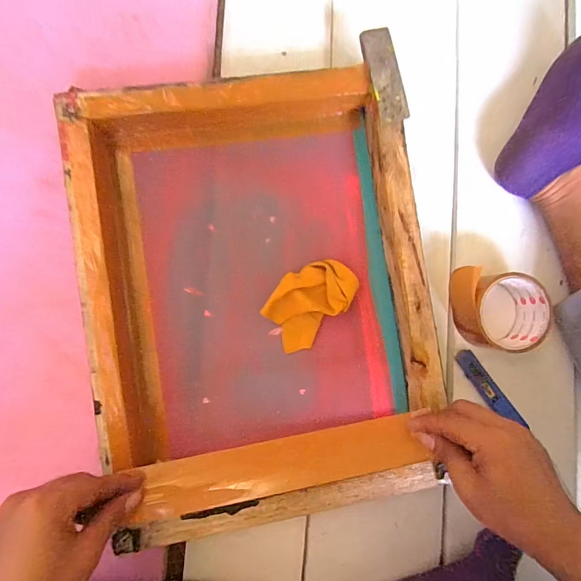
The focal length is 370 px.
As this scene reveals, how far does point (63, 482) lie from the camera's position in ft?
0.936

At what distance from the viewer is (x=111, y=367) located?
0.368m

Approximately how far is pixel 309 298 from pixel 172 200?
187mm

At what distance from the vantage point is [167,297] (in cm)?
41.2

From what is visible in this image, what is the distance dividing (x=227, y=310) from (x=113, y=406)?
0.150 metres

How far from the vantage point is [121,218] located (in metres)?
0.398

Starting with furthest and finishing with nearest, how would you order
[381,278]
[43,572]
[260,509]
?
1. [381,278]
2. [260,509]
3. [43,572]

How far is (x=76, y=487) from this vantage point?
290mm

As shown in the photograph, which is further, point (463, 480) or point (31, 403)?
point (31, 403)

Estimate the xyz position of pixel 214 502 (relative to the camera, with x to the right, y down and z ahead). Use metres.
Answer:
(-0.077, 0.217, 0.377)

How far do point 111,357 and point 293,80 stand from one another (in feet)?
1.140

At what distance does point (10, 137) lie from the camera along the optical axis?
1.298 ft

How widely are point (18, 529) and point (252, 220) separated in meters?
0.336

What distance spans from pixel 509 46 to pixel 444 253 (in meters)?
0.285

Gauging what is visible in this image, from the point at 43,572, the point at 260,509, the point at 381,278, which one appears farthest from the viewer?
the point at 381,278

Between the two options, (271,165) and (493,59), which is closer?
(271,165)

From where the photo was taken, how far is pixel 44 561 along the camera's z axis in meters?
0.264

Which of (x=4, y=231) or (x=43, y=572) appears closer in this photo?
(x=43, y=572)

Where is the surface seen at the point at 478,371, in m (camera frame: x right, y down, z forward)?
(0.223, 0.097, 0.438)

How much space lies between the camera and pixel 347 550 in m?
0.430

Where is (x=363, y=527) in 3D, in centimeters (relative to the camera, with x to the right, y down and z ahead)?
(8.6, 28.1, 43.7)

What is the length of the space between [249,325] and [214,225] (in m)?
0.121

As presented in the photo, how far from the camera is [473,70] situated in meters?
0.455
